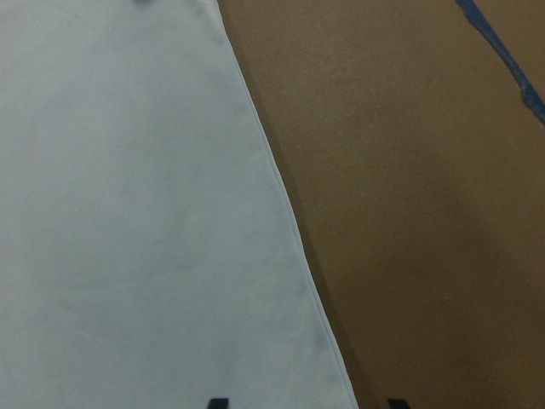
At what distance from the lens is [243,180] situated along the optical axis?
0.759 ft

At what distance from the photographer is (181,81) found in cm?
26.6

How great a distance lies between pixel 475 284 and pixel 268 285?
4.02 inches

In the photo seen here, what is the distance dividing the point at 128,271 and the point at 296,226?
0.325 ft

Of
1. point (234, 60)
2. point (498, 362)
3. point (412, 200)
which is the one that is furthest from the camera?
point (234, 60)

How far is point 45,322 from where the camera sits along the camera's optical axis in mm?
221

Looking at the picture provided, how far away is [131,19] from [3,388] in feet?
0.843

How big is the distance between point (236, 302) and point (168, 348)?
0.137 feet

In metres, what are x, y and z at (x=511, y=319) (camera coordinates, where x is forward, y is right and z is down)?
(0.183, 0.111, 0.054)

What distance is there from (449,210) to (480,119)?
0.059m

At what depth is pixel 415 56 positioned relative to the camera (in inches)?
9.59

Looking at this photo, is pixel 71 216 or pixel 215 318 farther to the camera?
pixel 71 216

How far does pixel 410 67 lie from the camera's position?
24.1 cm

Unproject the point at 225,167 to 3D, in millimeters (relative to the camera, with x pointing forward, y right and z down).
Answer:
(237, -29, -22)

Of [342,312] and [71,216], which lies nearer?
[342,312]

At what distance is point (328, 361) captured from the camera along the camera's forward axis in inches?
7.45

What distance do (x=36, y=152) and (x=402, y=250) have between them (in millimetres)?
243

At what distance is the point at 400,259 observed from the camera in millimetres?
202

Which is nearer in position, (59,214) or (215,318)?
(215,318)

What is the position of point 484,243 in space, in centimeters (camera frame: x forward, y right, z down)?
(19.8, 10.6, 2.0)

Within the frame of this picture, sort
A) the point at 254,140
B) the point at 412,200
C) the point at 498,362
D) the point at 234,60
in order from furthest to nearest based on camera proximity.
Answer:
the point at 234,60 > the point at 254,140 > the point at 412,200 > the point at 498,362

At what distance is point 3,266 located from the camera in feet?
0.785

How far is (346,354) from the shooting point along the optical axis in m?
0.190
